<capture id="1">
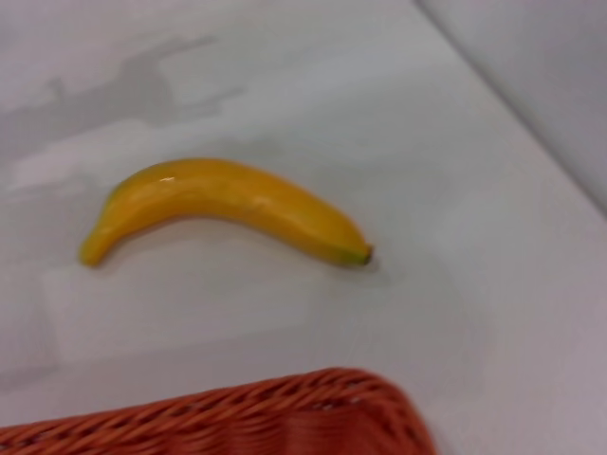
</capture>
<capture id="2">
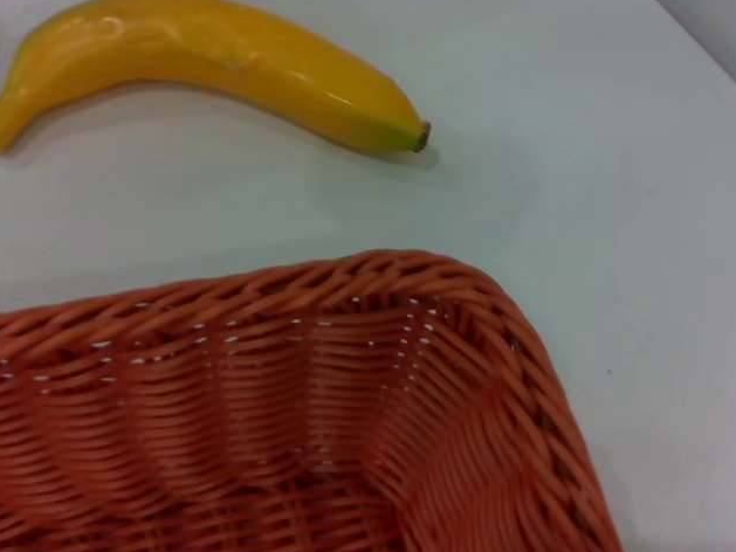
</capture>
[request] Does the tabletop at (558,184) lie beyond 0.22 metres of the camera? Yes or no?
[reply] yes
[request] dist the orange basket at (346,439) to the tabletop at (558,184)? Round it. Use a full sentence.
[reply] The segment joining the orange basket at (346,439) and the tabletop at (558,184) has a length of 0.16 metres.
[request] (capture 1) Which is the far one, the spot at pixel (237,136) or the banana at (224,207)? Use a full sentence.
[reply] Between the spot at pixel (237,136) and the banana at (224,207), the one lying at greater depth is the spot at pixel (237,136).
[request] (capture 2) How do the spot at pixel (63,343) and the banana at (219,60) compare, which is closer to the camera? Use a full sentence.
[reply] Comparing the spot at pixel (63,343) and the banana at (219,60), the smaller distance from the camera belongs to the spot at pixel (63,343).
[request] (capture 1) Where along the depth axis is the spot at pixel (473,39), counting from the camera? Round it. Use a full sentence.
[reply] Seen from the camera, the spot at pixel (473,39) lies at a depth of 0.46 metres.
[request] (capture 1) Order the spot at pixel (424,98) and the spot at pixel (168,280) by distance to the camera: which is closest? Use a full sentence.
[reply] Between the spot at pixel (424,98) and the spot at pixel (168,280), the lens is nearest to the spot at pixel (168,280).
